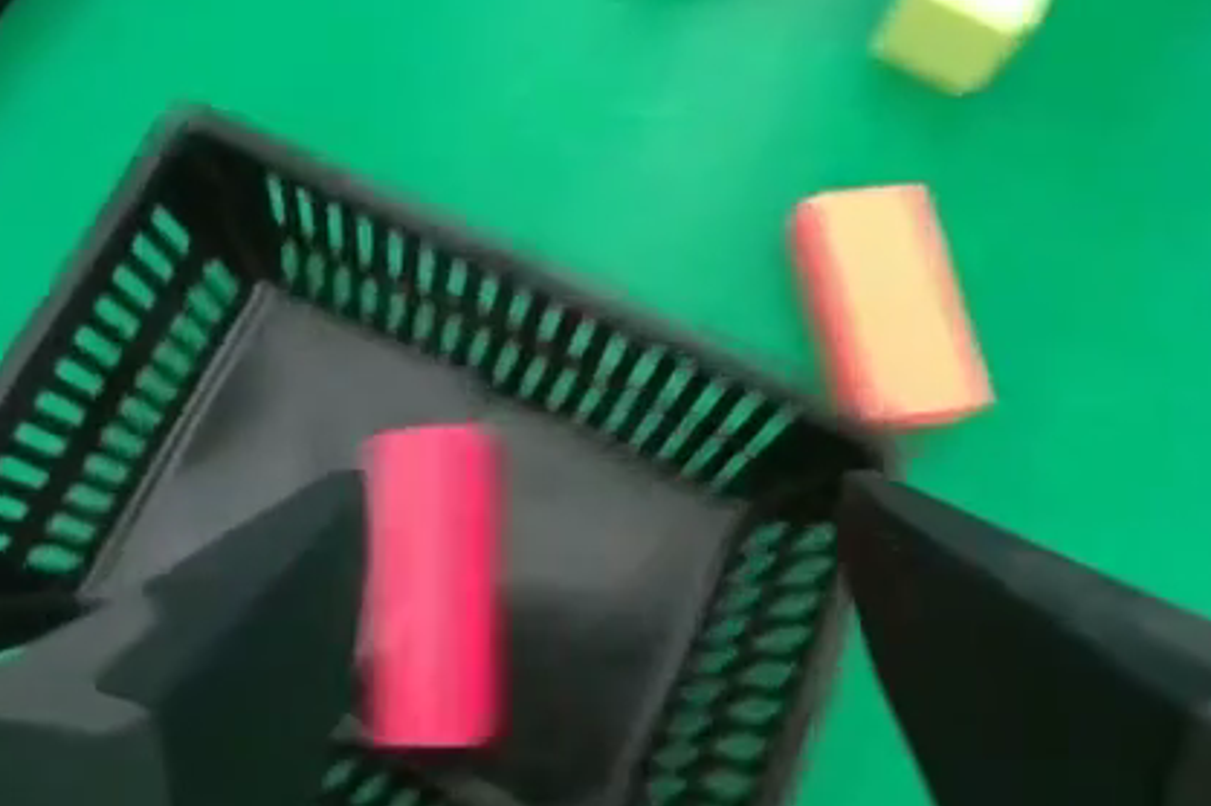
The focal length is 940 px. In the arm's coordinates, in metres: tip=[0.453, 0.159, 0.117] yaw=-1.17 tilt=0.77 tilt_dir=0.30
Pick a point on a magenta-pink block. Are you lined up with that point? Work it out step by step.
Magenta-pink block: at (430, 578)
Going straight down, the gripper lands at: (521, 647)
Offset right in the image ~ -0.021 m
Offset up in the image ~ 0.011 m
Image right, in the arm's axes = (cos(yaw), sin(yaw)) = (cos(-1.17), sin(-1.17)) = (0.390, -0.921)
Image up, in the arm's axes = (-sin(yaw), cos(yaw)) = (0.921, 0.390)
Move = offset right * image right + offset up * image up = -0.021 * (0.390, -0.921) + 0.011 * (0.921, 0.390) = (0.002, 0.024) m
Target = tip + move = (0.453, 0.159) + (0.002, 0.024) = (0.455, 0.183) m
Length of the move = sqrt(0.002**2 + 0.024**2) = 0.024 m
Lined up (within 0.02 m)? 0.024 >= 0.02, so no
